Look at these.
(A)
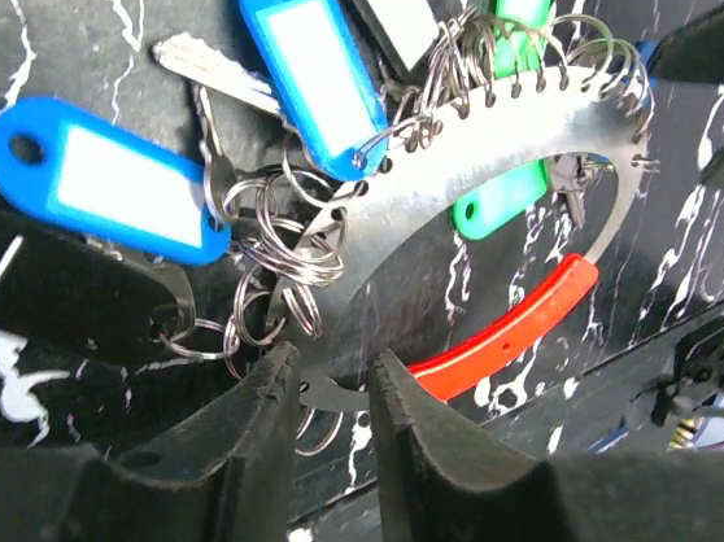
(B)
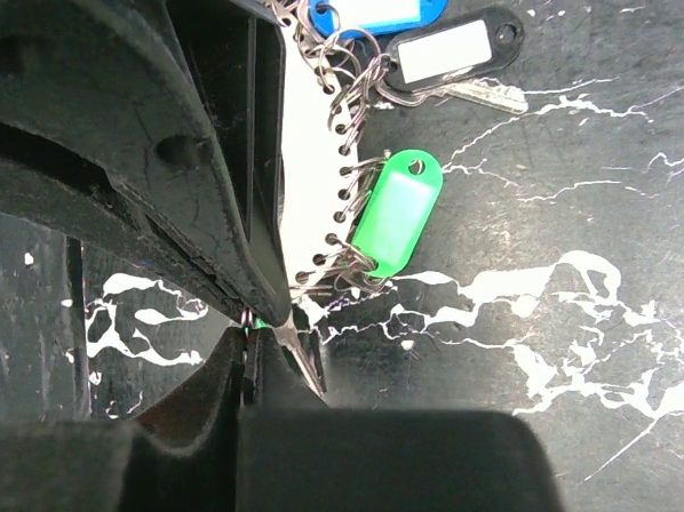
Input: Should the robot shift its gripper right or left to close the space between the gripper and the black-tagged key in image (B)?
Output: Right
